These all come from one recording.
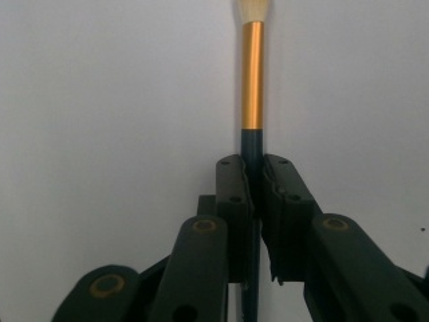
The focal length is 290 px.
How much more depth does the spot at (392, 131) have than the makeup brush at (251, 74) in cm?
Approximately 2.2 cm
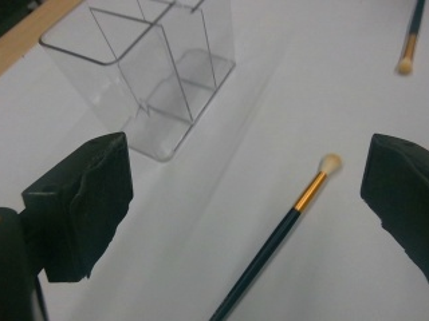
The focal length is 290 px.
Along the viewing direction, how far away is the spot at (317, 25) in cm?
Approximately 30.1 cm
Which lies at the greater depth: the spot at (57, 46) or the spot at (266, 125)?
The spot at (266, 125)
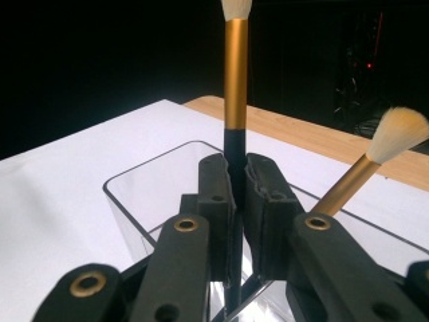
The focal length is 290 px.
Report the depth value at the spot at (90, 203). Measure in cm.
Approximately 30.0 cm
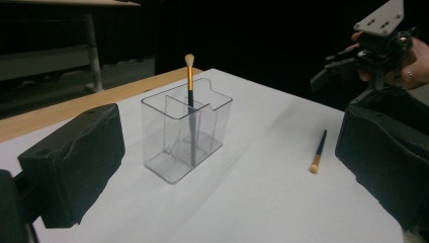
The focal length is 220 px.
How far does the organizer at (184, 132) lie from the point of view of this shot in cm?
Approximately 25.7 cm
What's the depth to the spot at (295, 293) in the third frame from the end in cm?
Approximately 17.6 cm
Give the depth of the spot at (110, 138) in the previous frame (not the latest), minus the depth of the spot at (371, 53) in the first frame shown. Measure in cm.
32.7 cm
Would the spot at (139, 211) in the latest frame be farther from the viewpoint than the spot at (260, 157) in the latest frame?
No
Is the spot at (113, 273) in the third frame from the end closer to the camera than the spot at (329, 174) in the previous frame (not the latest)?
Yes
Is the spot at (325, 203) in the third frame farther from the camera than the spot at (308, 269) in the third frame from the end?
No
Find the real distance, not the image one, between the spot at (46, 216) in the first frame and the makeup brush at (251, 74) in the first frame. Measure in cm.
Approximately 9.9 cm
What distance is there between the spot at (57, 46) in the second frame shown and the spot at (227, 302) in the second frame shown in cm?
Approximately 18.9 cm
